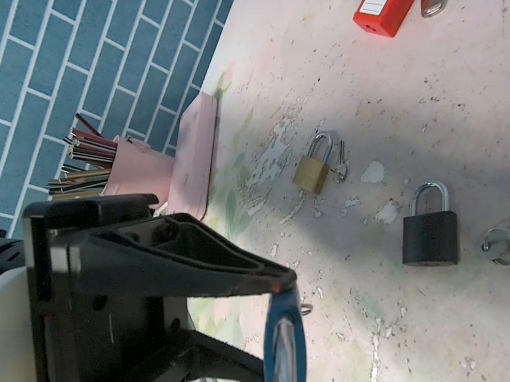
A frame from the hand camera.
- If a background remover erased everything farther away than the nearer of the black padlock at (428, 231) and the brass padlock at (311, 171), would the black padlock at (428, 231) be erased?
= no
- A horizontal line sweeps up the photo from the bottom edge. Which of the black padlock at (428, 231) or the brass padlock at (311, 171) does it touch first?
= the black padlock
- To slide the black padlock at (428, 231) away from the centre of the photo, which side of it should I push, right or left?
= left
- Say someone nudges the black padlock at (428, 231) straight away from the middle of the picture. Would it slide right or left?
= right
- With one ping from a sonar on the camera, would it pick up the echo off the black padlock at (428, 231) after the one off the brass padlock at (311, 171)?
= no
